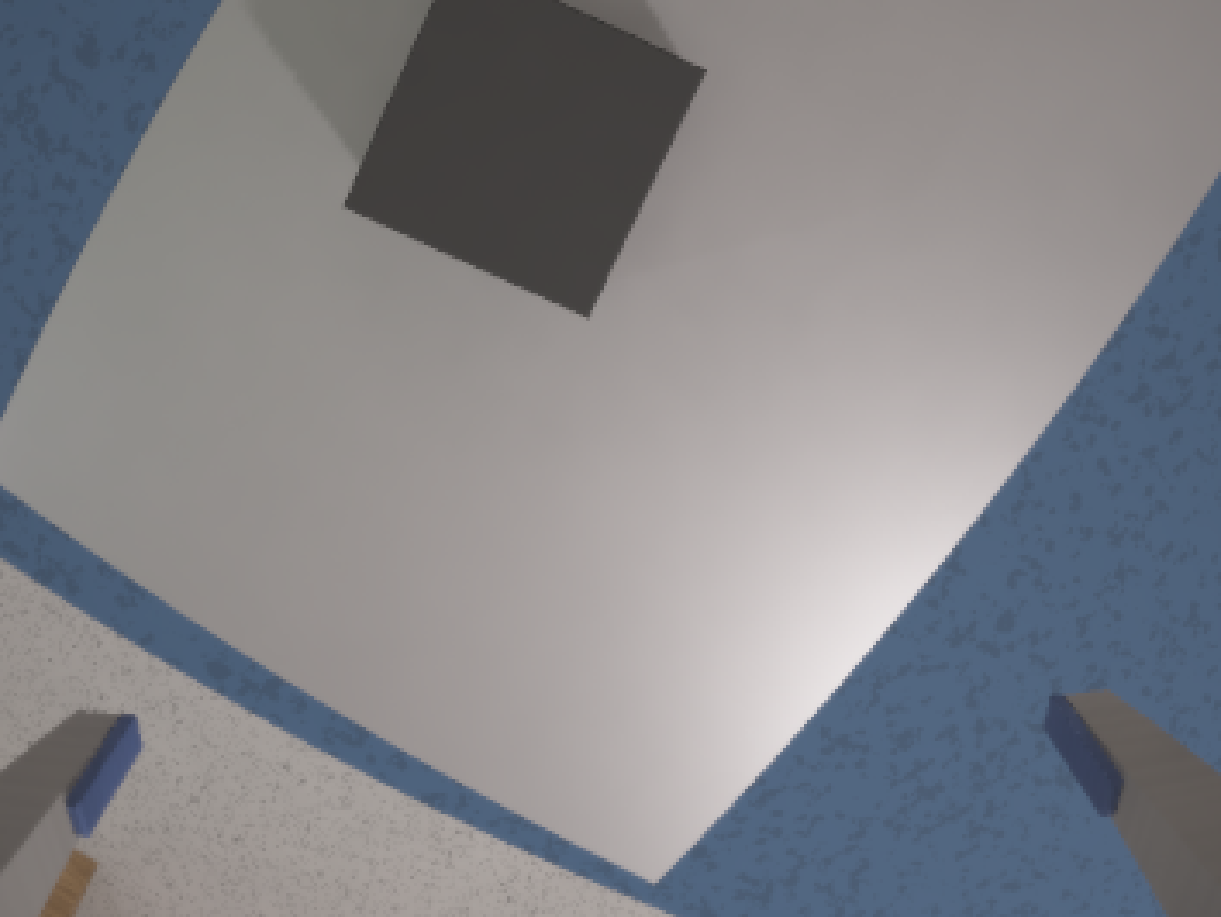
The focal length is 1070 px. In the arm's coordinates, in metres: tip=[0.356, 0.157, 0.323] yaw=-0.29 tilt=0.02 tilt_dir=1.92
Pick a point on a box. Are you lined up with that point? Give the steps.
Box: pixel (522, 136)
Where the gripper would land: (594, 301)
Offset right in the image ≈ -0.018 m
Offset up in the image ≈ 0.054 m
Image right, in the arm's axes = (cos(yaw), sin(yaw)) = (cos(-0.29), sin(-0.29)) = (0.958, -0.286)
Image up, in the arm's axes = (-sin(yaw), cos(yaw)) = (0.286, 0.958)
Move = offset right × image right + offset up × image up = -0.018 × (0.958, -0.286) + 0.054 × (0.286, 0.958) = (-0.002, 0.057) m
New position = tip + move = (0.356, 0.157) + (-0.002, 0.057) = (0.354, 0.214) m
Length of the move = √((-0.002)² + 0.057²) = 0.057 m
Lined up (within 0.02 m)? 0.057 ≥ 0.02, so no
